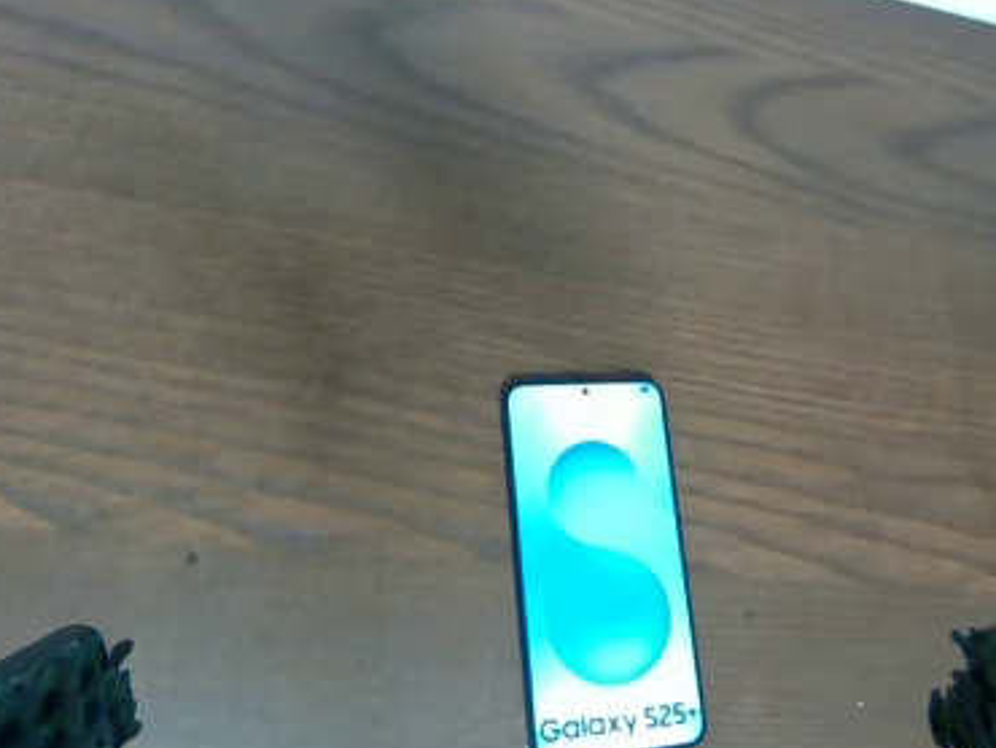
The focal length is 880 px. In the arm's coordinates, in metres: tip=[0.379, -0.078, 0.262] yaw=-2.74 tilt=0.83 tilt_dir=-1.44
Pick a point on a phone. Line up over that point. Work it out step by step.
Phone: pixel (596, 528)
Where the gripper would land: (330, 669)
Error right in the image ≈ 0.107 m
Error up in the image ≈ 0.059 m
Image right, in the arm's axes = (cos(yaw), sin(yaw)) = (cos(-2.74), sin(-2.74)) = (-0.920, -0.391)
Image up, in the arm's axes = (-sin(yaw), cos(yaw)) = (0.391, -0.920)
Move = error right × image right + error up × image up = 0.107 × (-0.920, -0.391) + 0.059 × (0.391, -0.920) = (-0.075, -0.096) m
Goal = tip + move = (0.379, -0.078) + (-0.075, -0.096) = (0.304, -0.174) m
Distance to move = √((-0.075)² + (-0.096)²) = 0.122 m
Lined up already (within 0.02 m)? 0.122 ≥ 0.02, so no
